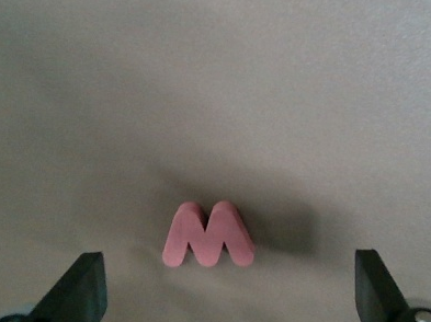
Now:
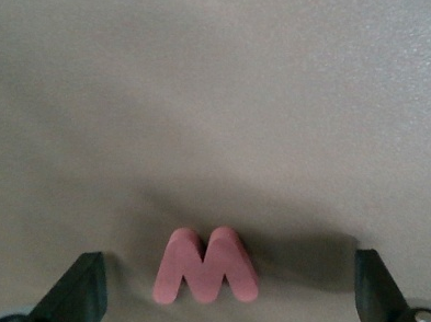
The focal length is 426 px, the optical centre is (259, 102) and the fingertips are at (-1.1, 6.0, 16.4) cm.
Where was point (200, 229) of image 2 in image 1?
[203, 202]
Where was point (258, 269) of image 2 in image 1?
[254, 238]
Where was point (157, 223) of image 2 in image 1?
[165, 196]
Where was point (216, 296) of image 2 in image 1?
[217, 261]
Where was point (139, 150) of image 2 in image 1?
[150, 134]
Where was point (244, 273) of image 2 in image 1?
[241, 242]
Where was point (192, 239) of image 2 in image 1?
[196, 211]
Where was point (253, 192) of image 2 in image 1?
[250, 171]
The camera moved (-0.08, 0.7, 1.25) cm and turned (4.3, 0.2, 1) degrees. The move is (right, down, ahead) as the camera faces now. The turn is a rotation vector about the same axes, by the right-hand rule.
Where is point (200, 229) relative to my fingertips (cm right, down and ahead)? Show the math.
Match in image 1: (203, 202)
Lens distortion: small
With the camera's turn undone = (203, 202) rotated by (-4.3, -0.2, -1) degrees = (202, 237)
Disparity in y = 237 − 229 = 8 px, too small to triangulate
Estimated depth ≈ 15.0 cm
Right of the camera = (x − centre x) × depth / focal length = (200 − 259) × 15.0 / 426 = -2.1 cm
Down from the camera = (y − centre y) × depth / focal length = (229 − 102) × 15.0 / 426 = 4.5 cm
From the fingertips = (right, down, depth) − fingertips = (-2.1, 4.5, 15.0) − (-1.1, 6.0, 16.4) = (-1.0, -1.5, -1.4) cm
Is that point where the fingertips would close? maybe
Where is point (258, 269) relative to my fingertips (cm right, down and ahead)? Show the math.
Match in image 1: (254, 238)
Lens distortion: small
With the camera's turn undone = (254, 238) rotated by (-4.3, -0.2, -1) degrees = (255, 274)
Disparity in y = 274 − 269 = 5 px, too small to triangulate
Estimated depth ≈ 15.2 cm
Right of the camera = (x − centre x) × depth / focal length = (258 − 259) × 15.2 / 426 = 0.0 cm
Down from the camera = (y − centre y) × depth / focal length = (269 − 102) × 15.2 / 426 = 6.0 cm
From the fingertips = (right, down, depth) − fingertips = (0.0, 6.0, 15.2) − (-1.1, 6.0, 16.4) = (1.1, 0.0, -1.2) cm
Is that point where the fingertips would close? yes
